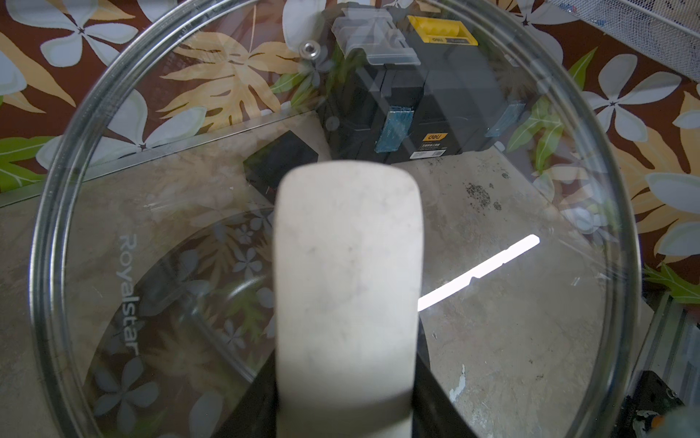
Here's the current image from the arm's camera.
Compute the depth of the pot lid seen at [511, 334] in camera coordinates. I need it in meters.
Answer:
0.398 meters
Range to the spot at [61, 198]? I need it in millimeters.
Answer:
131 millimeters
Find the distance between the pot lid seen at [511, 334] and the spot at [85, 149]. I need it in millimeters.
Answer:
534 millimeters
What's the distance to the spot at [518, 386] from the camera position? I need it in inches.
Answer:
14.3 inches
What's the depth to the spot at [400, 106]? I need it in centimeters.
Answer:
36.0 centimeters
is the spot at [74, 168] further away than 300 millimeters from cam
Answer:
No
